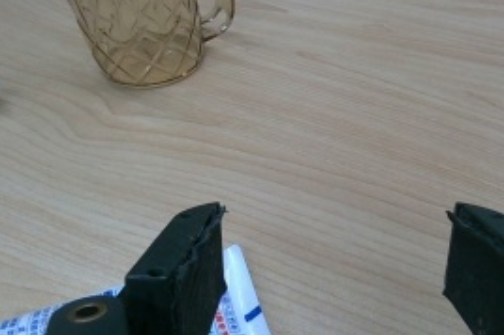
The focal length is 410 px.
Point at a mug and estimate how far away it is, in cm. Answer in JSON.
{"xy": [147, 31], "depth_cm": 23.8}
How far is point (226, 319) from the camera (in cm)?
15.1
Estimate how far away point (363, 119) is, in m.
0.238
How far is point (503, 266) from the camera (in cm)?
7.9
